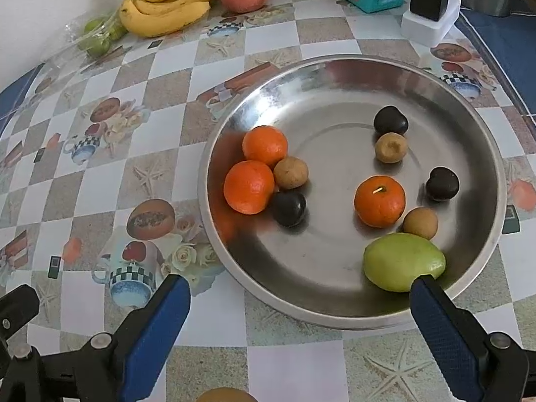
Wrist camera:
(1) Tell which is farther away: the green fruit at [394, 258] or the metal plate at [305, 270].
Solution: metal plate
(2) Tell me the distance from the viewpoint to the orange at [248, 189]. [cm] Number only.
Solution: 22
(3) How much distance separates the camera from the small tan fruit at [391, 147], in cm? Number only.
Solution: 23
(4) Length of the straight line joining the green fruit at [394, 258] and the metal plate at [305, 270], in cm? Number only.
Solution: 7
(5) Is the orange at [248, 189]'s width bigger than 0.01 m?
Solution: Yes.
